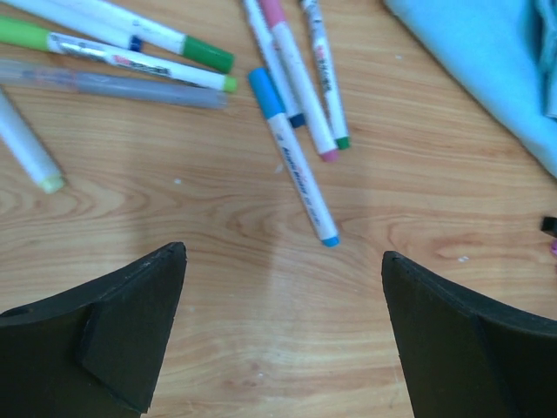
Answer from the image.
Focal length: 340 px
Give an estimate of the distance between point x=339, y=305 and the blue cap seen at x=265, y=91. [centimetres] 15.1 cm
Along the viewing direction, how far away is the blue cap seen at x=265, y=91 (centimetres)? 21.2 cm
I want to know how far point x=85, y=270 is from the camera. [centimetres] 19.1 cm
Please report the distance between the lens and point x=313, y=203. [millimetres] 221 mm
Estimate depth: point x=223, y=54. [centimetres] 20.2 cm
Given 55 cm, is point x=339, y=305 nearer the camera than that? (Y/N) Y
